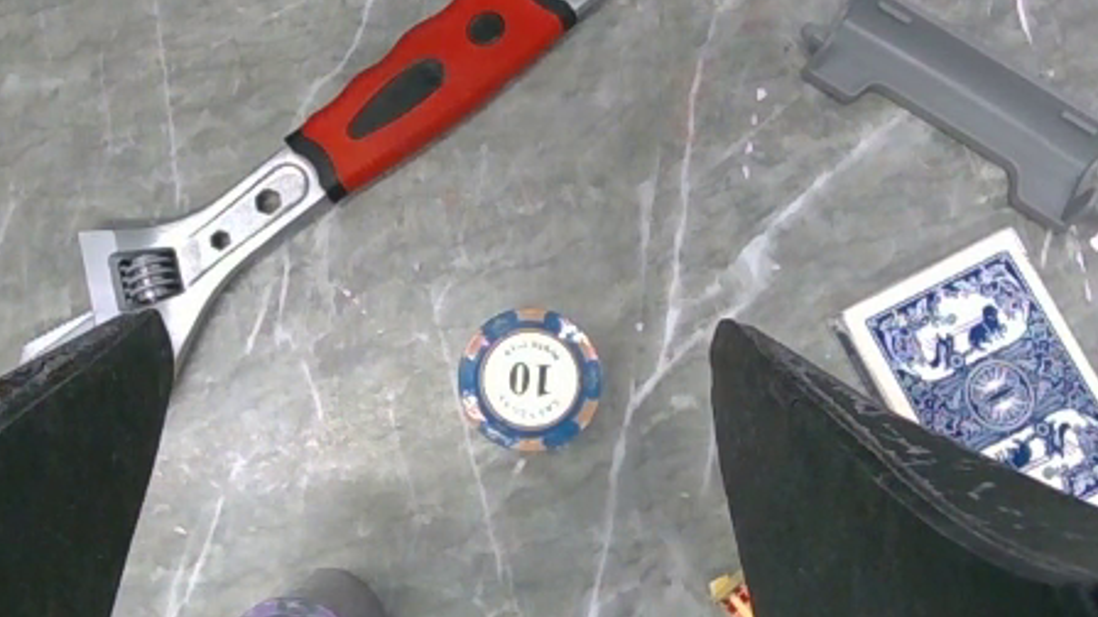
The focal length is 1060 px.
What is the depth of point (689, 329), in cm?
36.4
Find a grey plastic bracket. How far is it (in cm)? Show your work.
Pixel: (895, 52)
Opposite edges: (831, 29), (1088, 181)
Size in the image = √((1088 - 831)² + (181 - 29)²) = 299 px
Actual size ≈ 10.3 cm
Distance = focal length · actual size / size in the image = 1060 · 10.3 / 299 = 36.5 cm
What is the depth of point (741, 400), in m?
0.131
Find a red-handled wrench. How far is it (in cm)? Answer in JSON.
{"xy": [158, 265], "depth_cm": 36.2}
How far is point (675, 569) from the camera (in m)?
0.347
